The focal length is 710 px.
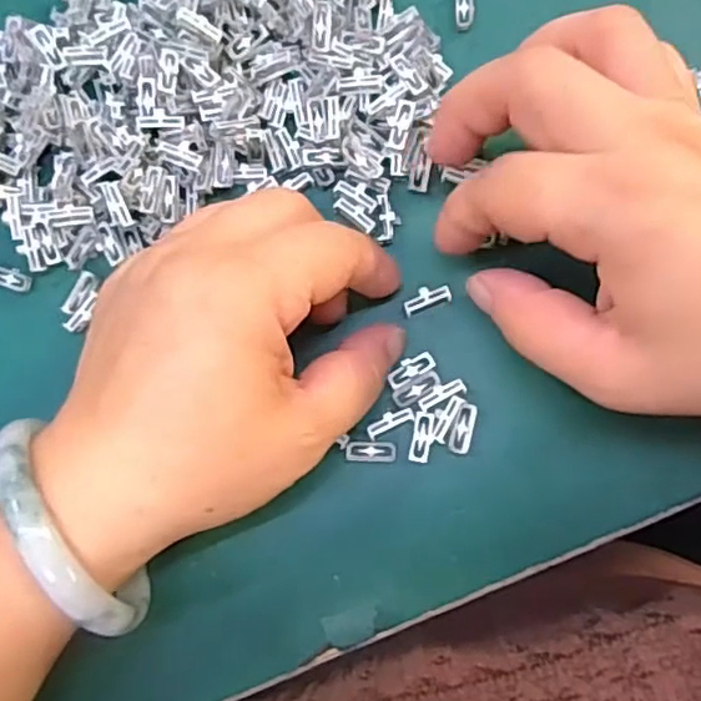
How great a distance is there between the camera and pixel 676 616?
0.736ft

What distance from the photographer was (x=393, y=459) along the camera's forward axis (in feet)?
0.779

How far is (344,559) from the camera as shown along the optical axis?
0.780ft

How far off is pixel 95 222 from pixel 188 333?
0.318 ft

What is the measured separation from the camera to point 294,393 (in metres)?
0.200

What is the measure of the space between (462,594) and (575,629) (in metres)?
0.043

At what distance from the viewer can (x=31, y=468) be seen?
0.617 ft

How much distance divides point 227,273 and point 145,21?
128 millimetres

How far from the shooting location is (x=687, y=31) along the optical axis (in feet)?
0.823

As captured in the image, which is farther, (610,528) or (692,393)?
(610,528)

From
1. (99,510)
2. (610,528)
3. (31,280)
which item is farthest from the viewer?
(31,280)

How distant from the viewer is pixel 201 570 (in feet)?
0.791

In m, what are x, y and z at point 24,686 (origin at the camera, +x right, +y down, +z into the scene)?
(-0.093, 0.096, 0.203)

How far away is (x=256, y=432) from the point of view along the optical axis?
0.616 ft

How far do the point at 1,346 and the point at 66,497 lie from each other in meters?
0.100

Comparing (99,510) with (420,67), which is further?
(420,67)

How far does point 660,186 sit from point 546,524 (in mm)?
115

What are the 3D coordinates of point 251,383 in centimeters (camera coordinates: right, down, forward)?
(-2.6, 0.9, 18.5)

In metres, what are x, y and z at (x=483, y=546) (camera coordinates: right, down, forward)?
(0.044, 0.064, 0.234)

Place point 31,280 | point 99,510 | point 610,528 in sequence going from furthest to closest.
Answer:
1. point 31,280
2. point 610,528
3. point 99,510

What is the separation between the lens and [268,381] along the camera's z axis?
0.624ft

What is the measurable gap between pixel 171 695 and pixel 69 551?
84 mm

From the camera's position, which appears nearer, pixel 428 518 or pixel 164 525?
pixel 164 525
